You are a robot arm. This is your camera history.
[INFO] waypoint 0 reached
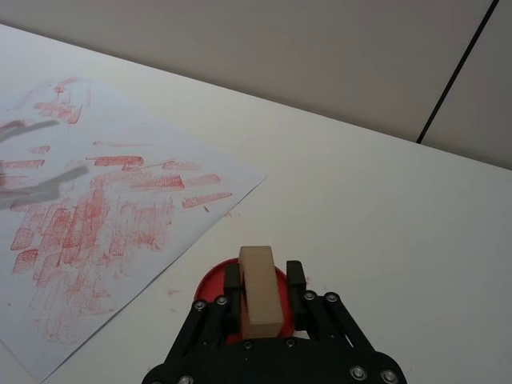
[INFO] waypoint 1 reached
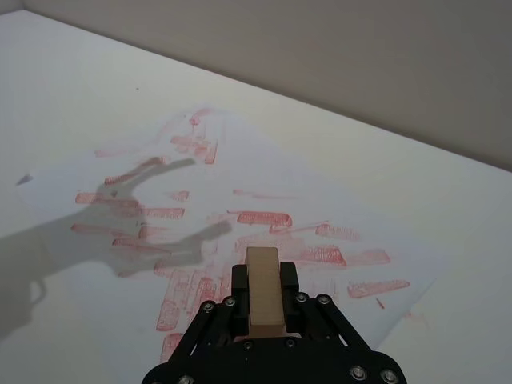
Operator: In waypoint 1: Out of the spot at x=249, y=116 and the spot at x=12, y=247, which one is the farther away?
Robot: The spot at x=249, y=116
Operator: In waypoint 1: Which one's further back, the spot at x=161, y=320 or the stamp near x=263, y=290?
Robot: The spot at x=161, y=320
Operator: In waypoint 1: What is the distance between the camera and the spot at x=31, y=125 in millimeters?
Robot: Approx. 327 millimeters
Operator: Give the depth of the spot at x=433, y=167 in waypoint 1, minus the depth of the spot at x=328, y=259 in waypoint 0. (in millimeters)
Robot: 58 millimeters
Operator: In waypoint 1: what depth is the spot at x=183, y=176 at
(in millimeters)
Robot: Approx. 276 millimeters
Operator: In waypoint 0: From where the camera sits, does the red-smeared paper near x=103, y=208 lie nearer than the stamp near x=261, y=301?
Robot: Nope
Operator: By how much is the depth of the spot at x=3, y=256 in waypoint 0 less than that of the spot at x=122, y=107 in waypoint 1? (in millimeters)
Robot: 146 millimeters
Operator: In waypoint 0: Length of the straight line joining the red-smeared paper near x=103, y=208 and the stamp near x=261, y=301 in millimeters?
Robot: Approx. 158 millimeters
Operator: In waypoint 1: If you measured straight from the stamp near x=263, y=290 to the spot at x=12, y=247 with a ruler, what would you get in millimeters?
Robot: Approx. 188 millimeters
